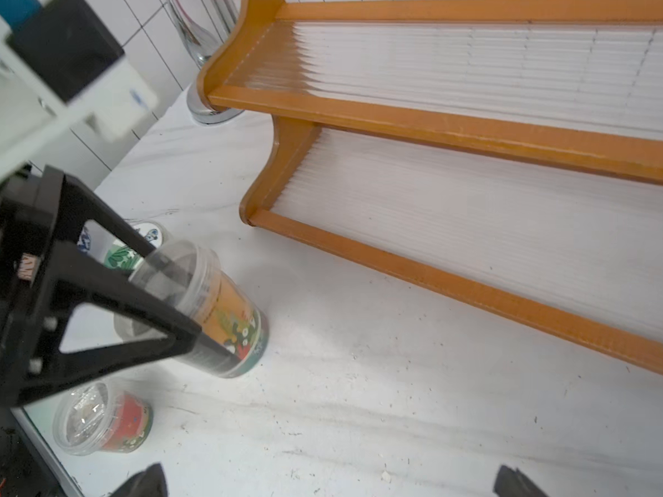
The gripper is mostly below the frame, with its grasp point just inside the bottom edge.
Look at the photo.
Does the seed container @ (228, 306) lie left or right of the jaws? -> left
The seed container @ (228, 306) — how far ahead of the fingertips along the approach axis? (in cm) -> roughly 21.6 cm
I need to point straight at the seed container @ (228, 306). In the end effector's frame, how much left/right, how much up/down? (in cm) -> left 8.8 cm, then down 7.5 cm
